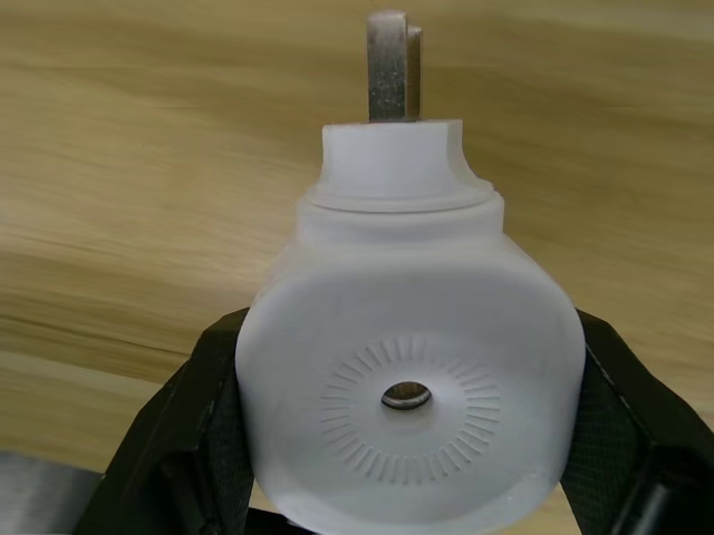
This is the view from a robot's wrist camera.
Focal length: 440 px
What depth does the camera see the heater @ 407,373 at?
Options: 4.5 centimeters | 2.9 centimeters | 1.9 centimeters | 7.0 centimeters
7.0 centimeters
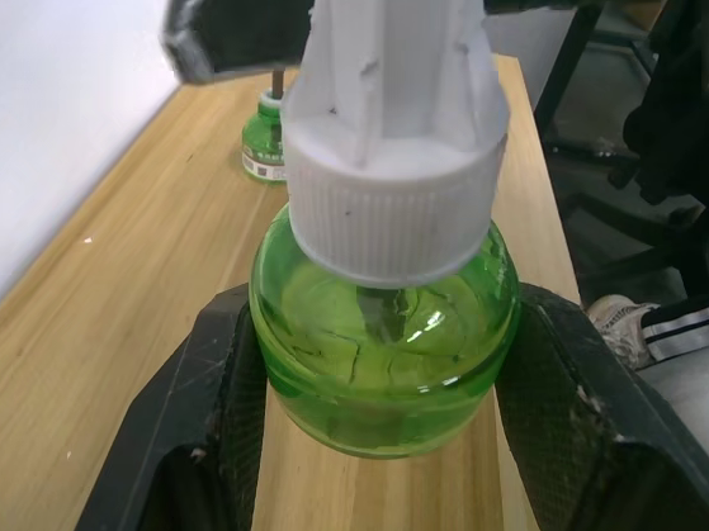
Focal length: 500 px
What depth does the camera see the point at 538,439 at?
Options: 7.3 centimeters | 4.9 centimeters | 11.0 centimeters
7.3 centimeters
